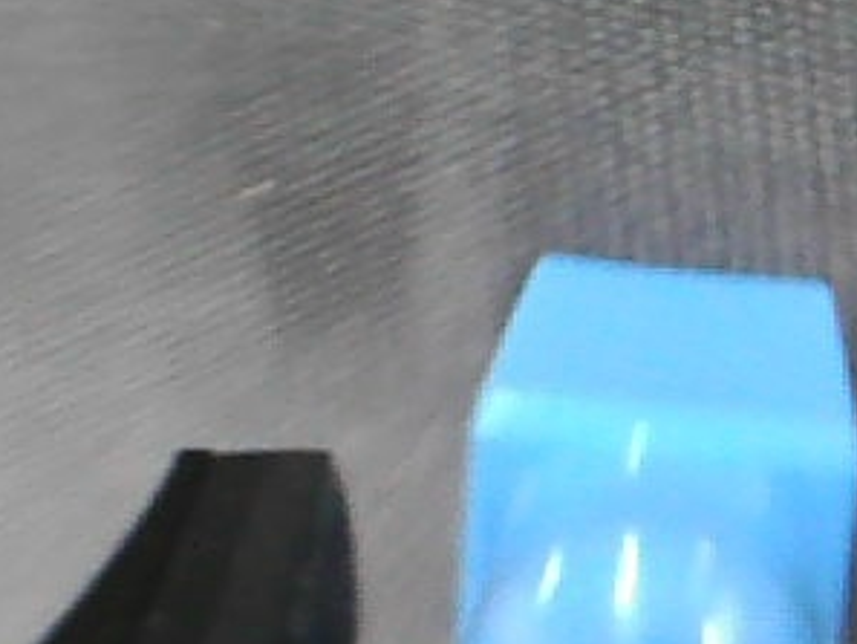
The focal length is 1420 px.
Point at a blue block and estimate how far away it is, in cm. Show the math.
Position in the image: (667, 449)
Endpoints: (464, 563), (846, 600)
Apparent size = sqrt((846 - 464)^2 + (600 - 563)^2) = 384 px
Real size ≈ 2.9 cm
Depth = focal length * real size / apparent size = 1420 * 2.9 / 384 = 10.7 cm
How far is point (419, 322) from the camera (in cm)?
14.9
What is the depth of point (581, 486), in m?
0.106
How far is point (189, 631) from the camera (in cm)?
9.1
